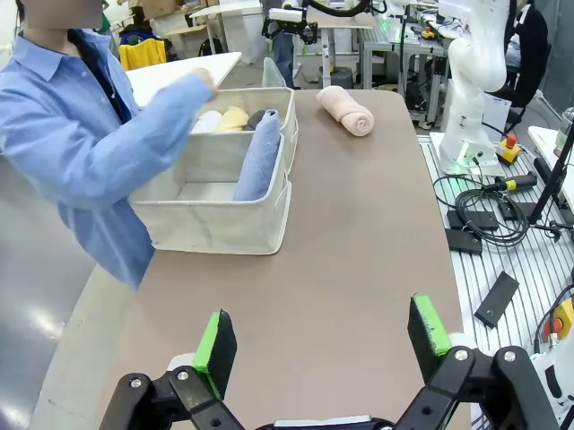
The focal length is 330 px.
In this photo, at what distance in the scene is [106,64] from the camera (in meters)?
0.562

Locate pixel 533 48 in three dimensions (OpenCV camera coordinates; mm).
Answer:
(1614, -1110, 1452)

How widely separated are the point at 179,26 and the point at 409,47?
140.49 inches

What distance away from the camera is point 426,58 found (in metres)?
2.460

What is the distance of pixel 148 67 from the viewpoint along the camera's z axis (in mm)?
1643

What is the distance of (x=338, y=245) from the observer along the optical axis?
61.7cm

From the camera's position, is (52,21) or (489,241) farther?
(489,241)

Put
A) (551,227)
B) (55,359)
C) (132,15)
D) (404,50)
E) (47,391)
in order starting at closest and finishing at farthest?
(551,227)
(47,391)
(55,359)
(404,50)
(132,15)

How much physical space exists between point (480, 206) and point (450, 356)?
911 millimetres

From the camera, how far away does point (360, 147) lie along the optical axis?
832mm

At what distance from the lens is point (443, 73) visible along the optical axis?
7.394 feet

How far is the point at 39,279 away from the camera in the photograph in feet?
5.685

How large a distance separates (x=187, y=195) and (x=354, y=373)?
21.22 inches

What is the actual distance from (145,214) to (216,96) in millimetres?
438

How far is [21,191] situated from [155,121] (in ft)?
10.665

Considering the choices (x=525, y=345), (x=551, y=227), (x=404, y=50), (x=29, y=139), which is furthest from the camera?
(x=404, y=50)

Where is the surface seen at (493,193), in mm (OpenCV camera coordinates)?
(633, -76, 847)

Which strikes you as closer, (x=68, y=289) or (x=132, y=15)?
(x=68, y=289)

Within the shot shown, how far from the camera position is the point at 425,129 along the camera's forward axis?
8.200 feet

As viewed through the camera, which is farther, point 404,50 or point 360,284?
point 404,50

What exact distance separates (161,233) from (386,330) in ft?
1.493

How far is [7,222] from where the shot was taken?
220.9 centimetres

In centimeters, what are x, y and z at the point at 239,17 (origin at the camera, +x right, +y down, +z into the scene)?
(-61.6, -265.6, 368.2)
